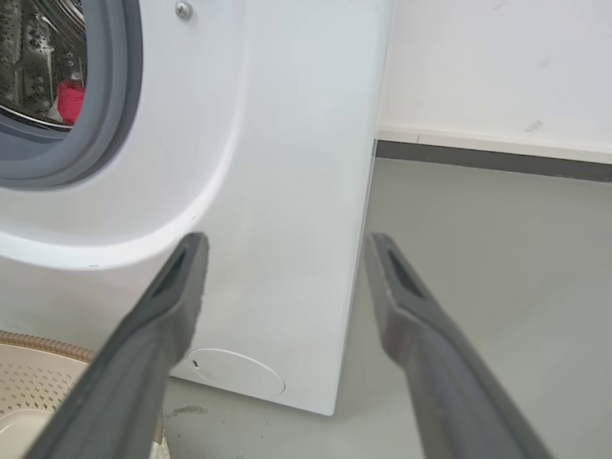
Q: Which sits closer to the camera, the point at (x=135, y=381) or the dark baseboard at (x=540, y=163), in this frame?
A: point at (x=135, y=381)
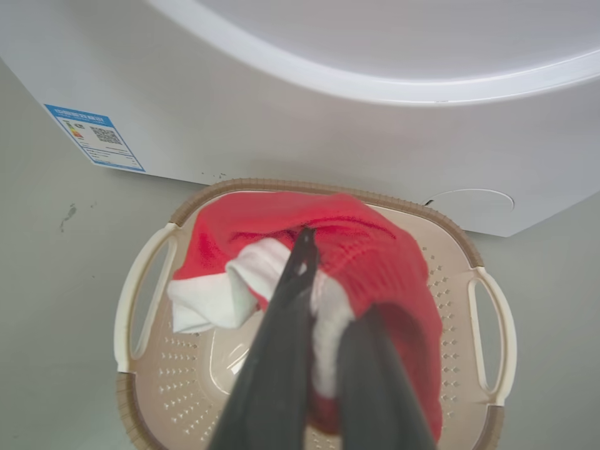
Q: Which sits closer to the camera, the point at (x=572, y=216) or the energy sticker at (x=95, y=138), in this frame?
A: energy sticker at (x=95, y=138)
